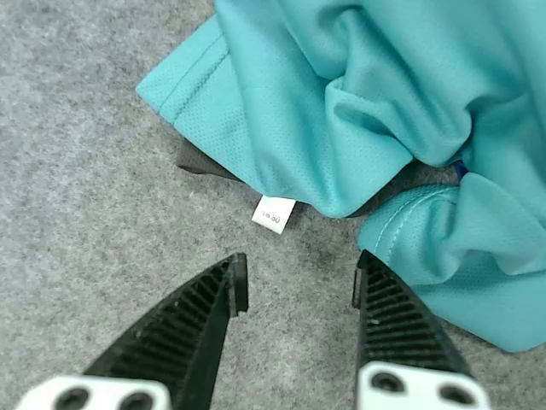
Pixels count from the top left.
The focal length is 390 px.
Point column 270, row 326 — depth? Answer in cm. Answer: Point column 270, row 326 has a depth from the camera of 16.3 cm.
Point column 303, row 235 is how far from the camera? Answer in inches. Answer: The range from the camera to point column 303, row 235 is 6.3 in.
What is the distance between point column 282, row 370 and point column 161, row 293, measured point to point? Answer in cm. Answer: Between point column 282, row 370 and point column 161, row 293, the distance is 6.0 cm.
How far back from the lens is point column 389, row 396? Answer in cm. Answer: The depth of point column 389, row 396 is 7.1 cm.
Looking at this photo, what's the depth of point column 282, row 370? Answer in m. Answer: From where the picture was taken, point column 282, row 370 is about 0.163 m away.
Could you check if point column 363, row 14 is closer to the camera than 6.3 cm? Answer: no
